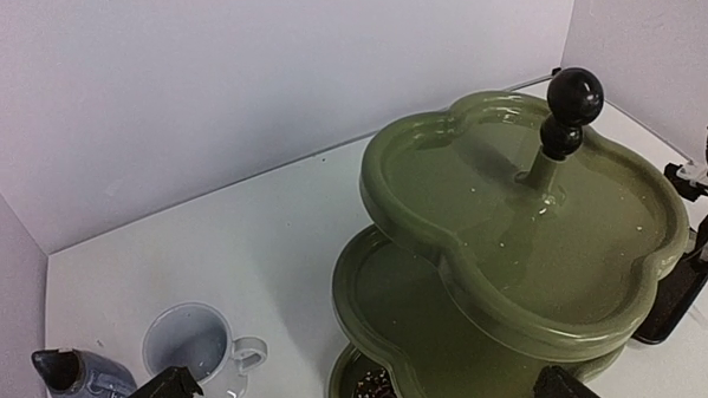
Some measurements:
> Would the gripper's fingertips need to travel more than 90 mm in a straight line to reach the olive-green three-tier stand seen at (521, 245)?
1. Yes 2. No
1.
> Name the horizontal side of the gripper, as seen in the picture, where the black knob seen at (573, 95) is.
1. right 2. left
1.
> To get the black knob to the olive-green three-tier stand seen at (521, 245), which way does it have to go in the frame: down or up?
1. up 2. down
2.
